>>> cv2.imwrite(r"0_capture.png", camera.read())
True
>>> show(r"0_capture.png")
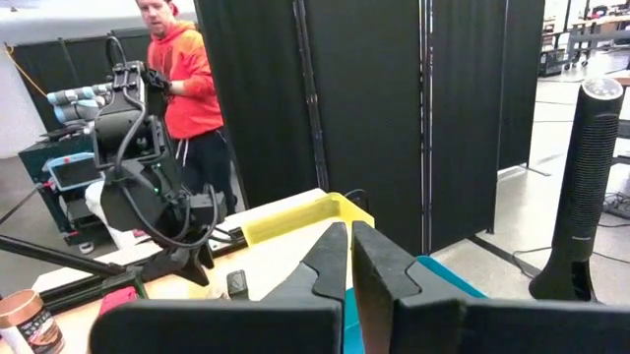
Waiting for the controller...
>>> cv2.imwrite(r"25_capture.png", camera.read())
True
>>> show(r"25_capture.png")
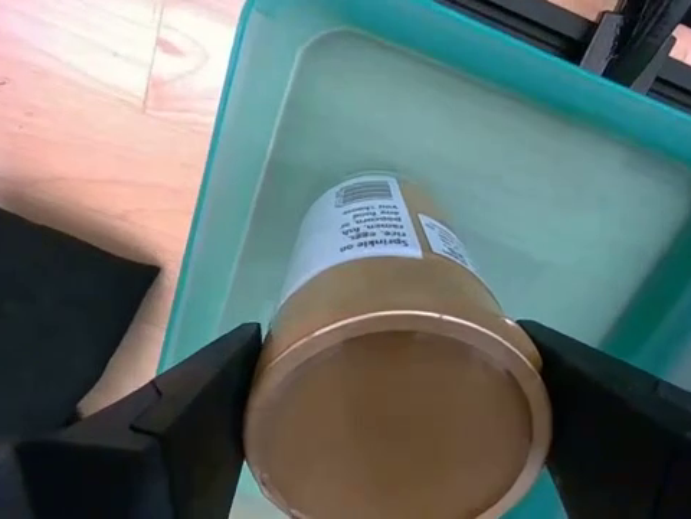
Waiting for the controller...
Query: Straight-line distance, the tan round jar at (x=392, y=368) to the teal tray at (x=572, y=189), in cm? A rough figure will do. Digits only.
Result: 14
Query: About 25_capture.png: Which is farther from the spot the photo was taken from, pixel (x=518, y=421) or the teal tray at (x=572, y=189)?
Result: teal tray at (x=572, y=189)
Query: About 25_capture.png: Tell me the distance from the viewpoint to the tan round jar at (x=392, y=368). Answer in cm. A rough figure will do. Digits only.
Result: 9
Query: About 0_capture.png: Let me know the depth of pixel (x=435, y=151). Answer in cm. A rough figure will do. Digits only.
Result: 165
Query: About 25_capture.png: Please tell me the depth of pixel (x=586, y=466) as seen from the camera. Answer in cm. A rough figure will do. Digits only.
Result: 8
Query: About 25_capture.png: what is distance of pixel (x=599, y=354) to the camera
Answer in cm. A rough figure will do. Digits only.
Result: 9
